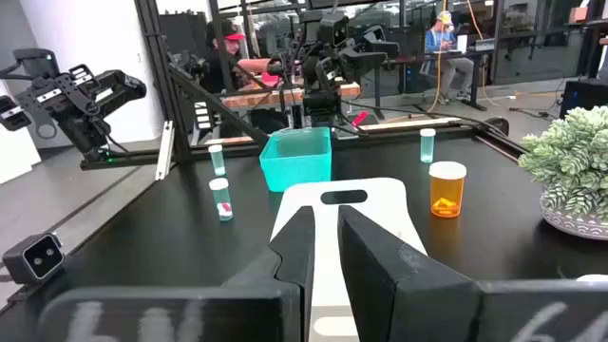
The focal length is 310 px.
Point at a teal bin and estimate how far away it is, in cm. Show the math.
Location: (300, 169)
Opposite edges: (260, 162), (331, 157)
Apparent span = √((331 - 260)² + (162 - 157)²) = 71 px
True span ≈ 11.7 cm
Depth = focal length · true span / apparent span = 310 · 11.7 / 71 = 51.1 cm
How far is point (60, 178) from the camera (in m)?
3.10
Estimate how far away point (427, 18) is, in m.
3.52
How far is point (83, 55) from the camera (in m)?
3.30
